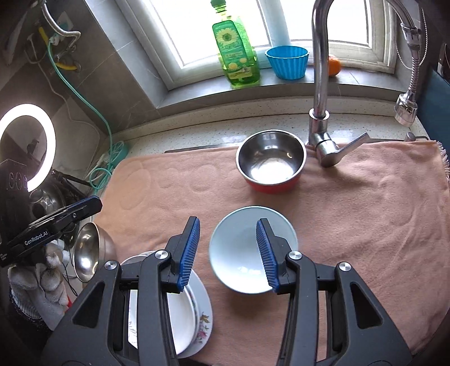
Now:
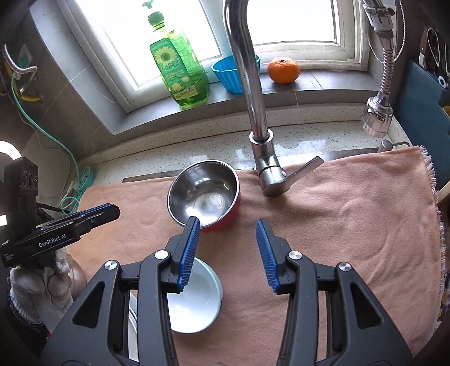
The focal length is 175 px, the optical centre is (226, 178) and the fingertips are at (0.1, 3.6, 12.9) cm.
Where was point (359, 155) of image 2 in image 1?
[390, 142]
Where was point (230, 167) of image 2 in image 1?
[295, 137]
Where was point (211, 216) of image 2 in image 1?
[275, 179]
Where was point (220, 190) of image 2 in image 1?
[283, 157]
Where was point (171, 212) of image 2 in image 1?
[241, 170]
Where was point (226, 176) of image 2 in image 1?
[290, 145]
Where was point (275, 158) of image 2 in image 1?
[328, 134]
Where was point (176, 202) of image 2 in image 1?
[244, 164]
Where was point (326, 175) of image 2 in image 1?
[366, 154]
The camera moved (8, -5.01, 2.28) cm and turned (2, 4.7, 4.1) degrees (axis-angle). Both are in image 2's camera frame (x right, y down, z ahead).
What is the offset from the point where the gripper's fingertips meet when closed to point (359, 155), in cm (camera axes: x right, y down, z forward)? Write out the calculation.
In image 1: (390, 142)
Lens distortion: too large to triangulate
Estimated depth ~ 23.8 cm
Right of the camera ~ 23.2 cm
Down from the camera ~ -4.0 cm
From the fingertips = (right, down, depth) - fingertips = (23.2, -4.0, 23.8) - (0.1, 3.6, 12.9) = (23.1, -7.6, 10.9) cm
If I closed now, would that point be between the fingertips? no
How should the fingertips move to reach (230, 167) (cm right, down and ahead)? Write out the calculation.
In image 1: (295, 137)
Lens distortion: too large to triangulate
Estimated depth ~ 25.0 cm
Right of the camera = (x - centre x) * depth / focal length = (230 - 226) * 25.0 / 175 = 0.6 cm
Down from the camera = (y - centre y) * depth / focal length = (167 - 178) * 25.0 / 175 = -1.6 cm
From the fingertips = (right, down, depth) - fingertips = (0.6, -1.6, 25.0) - (0.1, 3.6, 12.9) = (0.5, -5.2, 12.1) cm
If I closed now, would that point be between the fingertips? no
